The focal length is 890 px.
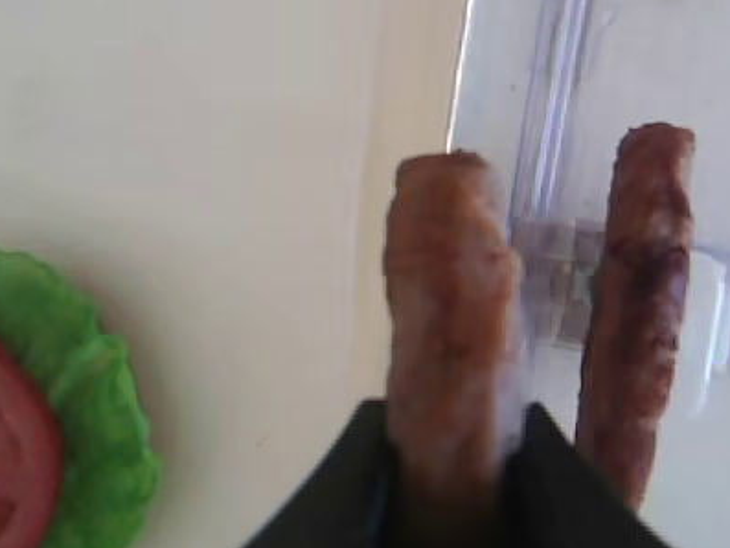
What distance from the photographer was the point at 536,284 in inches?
10.20

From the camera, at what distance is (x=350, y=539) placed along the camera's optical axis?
0.08 metres

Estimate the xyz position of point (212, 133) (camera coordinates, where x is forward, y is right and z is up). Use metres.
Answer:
(0.277, -0.046, 0.042)

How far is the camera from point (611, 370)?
166 mm

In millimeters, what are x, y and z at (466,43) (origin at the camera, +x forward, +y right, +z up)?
(256, 29, 66)

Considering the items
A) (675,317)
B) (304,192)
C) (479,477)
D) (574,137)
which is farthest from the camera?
(304,192)

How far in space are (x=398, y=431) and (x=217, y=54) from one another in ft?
0.65

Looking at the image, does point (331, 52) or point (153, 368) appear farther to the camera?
point (153, 368)

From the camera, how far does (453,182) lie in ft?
0.36

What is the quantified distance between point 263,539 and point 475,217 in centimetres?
4.3

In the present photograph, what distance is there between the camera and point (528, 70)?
25.3cm

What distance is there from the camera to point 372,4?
261 mm

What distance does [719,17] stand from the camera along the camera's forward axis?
23.8 centimetres

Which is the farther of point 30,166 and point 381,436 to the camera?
point 30,166

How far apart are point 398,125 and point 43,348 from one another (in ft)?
0.40

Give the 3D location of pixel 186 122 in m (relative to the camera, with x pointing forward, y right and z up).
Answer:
(0.278, -0.053, 0.046)

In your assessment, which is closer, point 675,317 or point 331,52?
point 675,317

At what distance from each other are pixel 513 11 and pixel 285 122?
2.92 inches

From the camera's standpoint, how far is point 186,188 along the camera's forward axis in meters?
0.28

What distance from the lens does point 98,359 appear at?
0.27m

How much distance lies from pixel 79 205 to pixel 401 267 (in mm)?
209

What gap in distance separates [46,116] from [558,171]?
0.16 metres

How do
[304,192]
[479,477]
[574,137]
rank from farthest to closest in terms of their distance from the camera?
[304,192] > [574,137] > [479,477]
